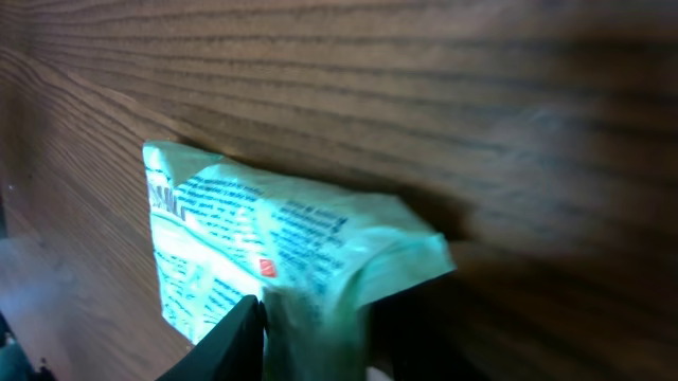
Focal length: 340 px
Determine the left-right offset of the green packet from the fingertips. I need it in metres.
left 0.008 m
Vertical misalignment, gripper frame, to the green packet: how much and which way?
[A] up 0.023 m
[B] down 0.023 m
[A] up 0.023 m
